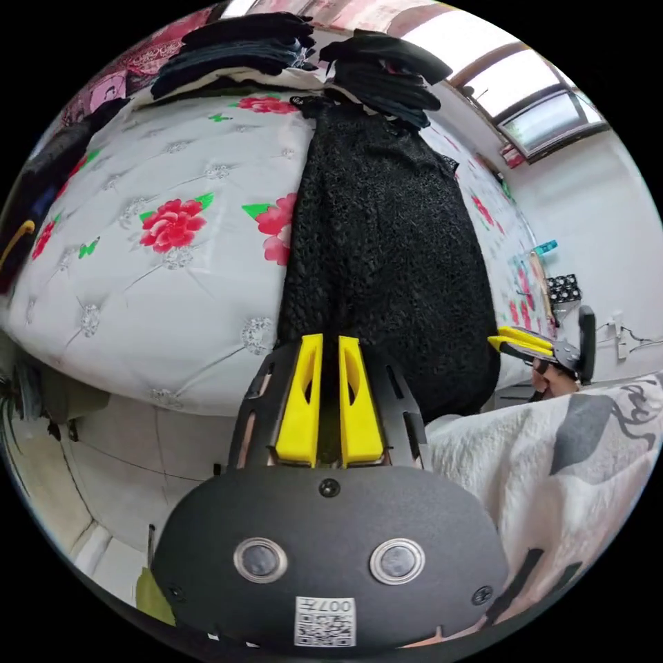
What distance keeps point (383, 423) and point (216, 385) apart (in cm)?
14.2

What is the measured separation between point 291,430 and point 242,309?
12.6 cm

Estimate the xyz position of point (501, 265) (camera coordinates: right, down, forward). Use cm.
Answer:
(50.3, -21.7, 43.3)

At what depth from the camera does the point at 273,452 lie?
61 millimetres

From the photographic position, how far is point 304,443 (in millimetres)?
63

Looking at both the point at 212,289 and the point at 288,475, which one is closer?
the point at 288,475

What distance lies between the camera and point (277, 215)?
187 mm

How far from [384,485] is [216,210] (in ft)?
0.841

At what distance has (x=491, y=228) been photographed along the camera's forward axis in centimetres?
47.4

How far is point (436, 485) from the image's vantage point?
0.145ft

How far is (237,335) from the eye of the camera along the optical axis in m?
0.153

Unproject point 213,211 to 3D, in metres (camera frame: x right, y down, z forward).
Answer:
(-0.130, -0.135, 0.159)

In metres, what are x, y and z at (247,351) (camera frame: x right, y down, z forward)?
(-0.073, 0.012, 0.155)

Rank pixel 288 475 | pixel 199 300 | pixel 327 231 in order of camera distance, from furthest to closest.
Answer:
pixel 327 231, pixel 199 300, pixel 288 475

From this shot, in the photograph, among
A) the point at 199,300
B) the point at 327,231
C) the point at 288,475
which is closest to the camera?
the point at 288,475

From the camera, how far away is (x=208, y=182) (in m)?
0.159

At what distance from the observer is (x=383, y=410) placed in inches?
2.98

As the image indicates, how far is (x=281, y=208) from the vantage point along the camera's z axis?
0.622ft

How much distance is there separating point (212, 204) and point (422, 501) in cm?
27.8

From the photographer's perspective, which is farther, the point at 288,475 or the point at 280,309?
the point at 280,309

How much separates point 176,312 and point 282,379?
0.127 metres
